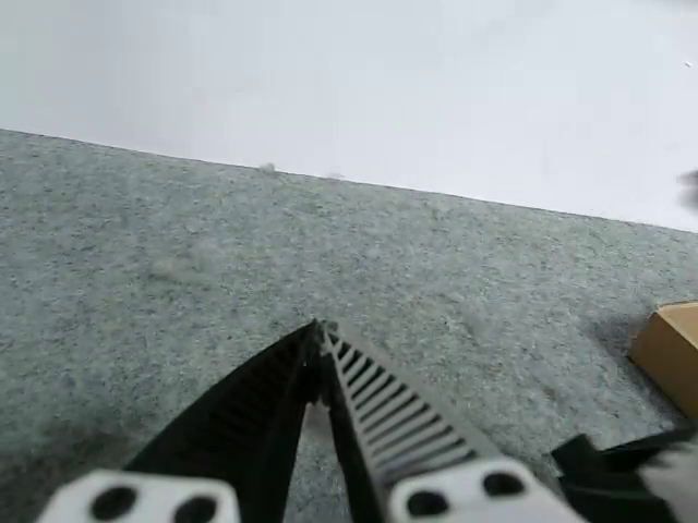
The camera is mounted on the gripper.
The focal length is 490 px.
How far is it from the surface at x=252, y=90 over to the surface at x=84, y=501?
39.5 centimetres.
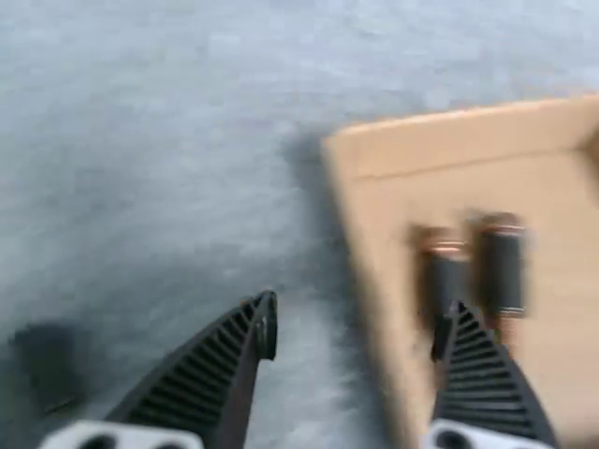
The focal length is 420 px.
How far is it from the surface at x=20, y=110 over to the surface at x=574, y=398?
29.8 centimetres.
